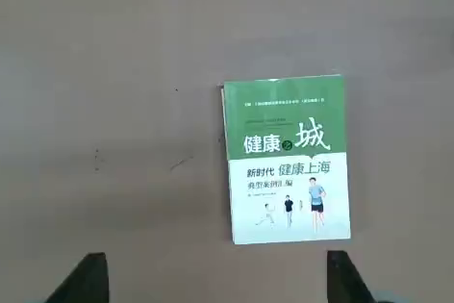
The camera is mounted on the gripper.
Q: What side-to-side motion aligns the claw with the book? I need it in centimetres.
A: 7.2 centimetres right
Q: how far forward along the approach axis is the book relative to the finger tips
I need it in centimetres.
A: approximately 38.8 centimetres
